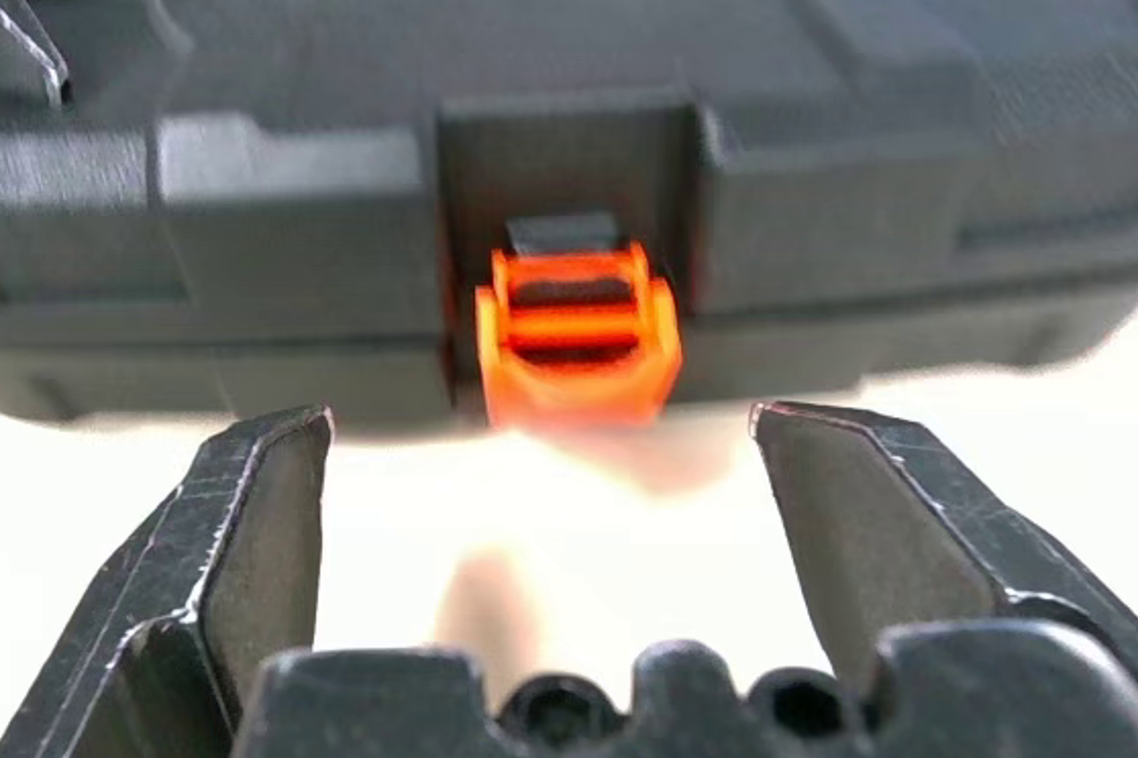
<question>how wide would u say the orange latch is
Answer in centimeters.</question>
<answer>about 3.0 cm</answer>
